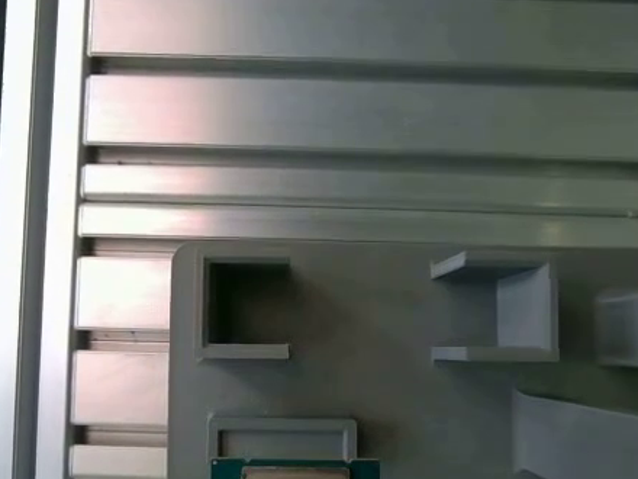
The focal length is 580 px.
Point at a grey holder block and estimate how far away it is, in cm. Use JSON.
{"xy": [525, 331], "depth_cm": 21.3}
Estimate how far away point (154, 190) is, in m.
0.25
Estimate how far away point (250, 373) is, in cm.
23.6
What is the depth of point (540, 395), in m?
0.23
